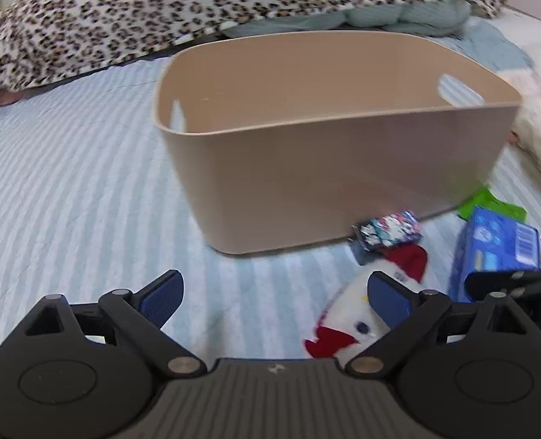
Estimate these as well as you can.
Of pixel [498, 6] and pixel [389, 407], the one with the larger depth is pixel [498, 6].
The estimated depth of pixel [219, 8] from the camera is 51.4 cm.
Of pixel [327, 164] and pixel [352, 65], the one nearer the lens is pixel [327, 164].
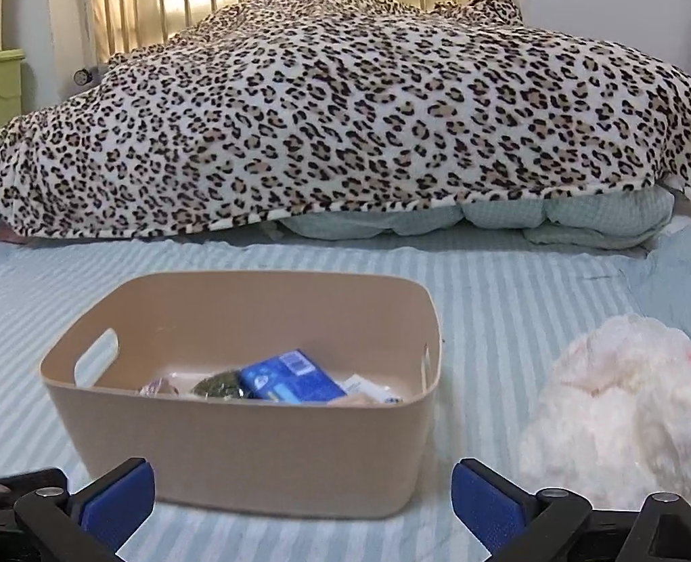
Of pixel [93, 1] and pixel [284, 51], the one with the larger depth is pixel [93, 1].
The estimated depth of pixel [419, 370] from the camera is 43.4 cm.
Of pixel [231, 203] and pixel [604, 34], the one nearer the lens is pixel [231, 203].
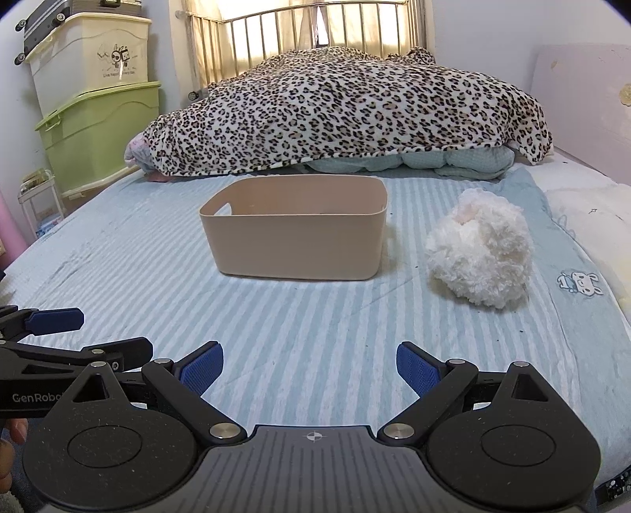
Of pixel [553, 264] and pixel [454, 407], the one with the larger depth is pixel [553, 264].
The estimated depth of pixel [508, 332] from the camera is 32.5 cm.
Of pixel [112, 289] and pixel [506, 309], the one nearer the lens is pixel [506, 309].
